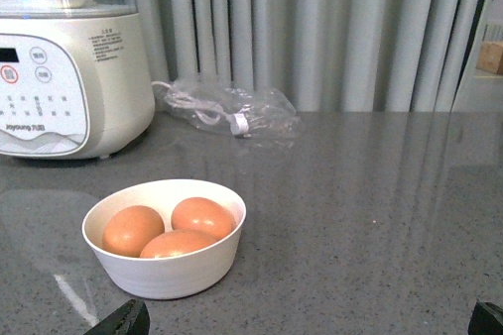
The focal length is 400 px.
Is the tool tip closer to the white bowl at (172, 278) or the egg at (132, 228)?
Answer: The white bowl
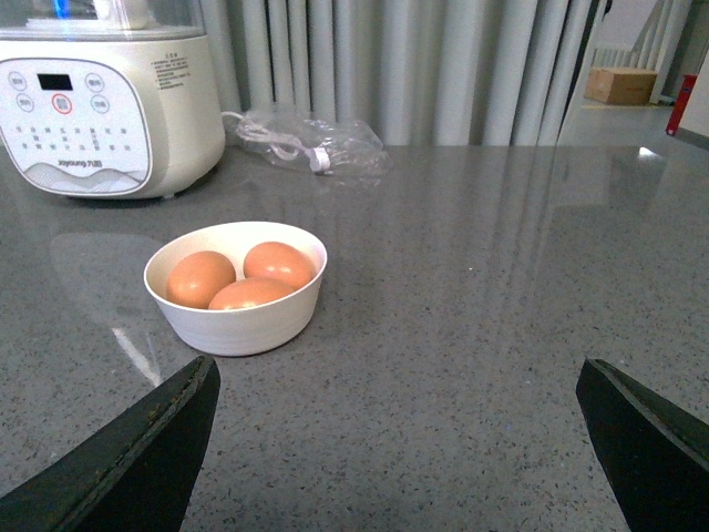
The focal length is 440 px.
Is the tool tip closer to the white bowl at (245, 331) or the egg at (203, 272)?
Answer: The white bowl
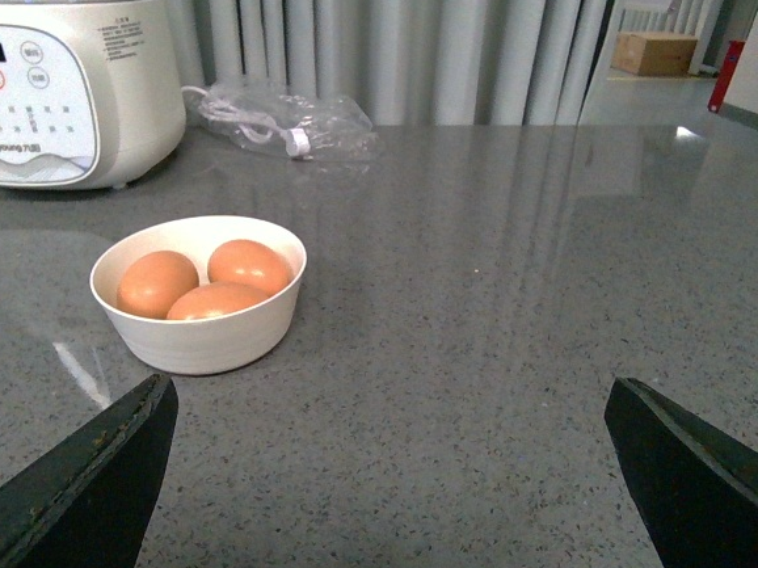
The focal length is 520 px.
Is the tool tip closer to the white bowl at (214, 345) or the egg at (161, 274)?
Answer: The white bowl
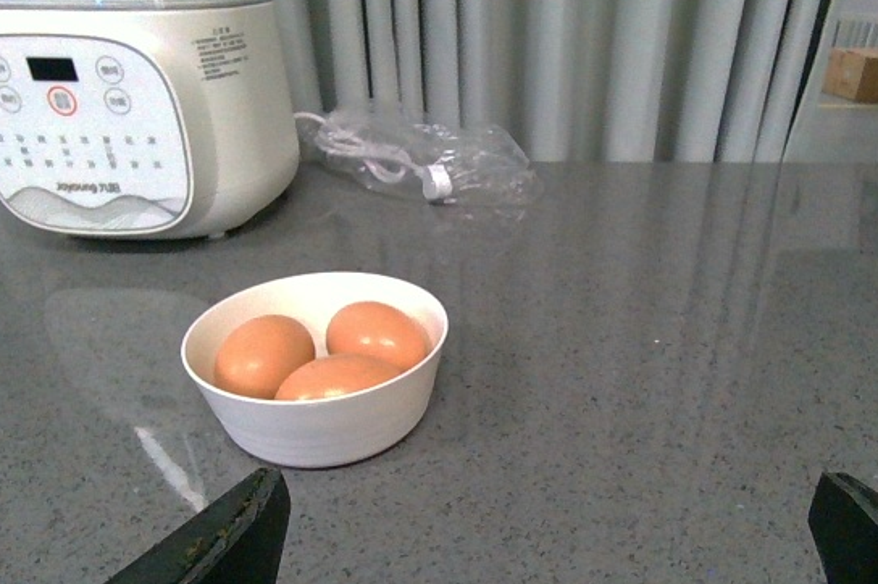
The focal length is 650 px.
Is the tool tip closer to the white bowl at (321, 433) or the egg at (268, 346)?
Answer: The white bowl
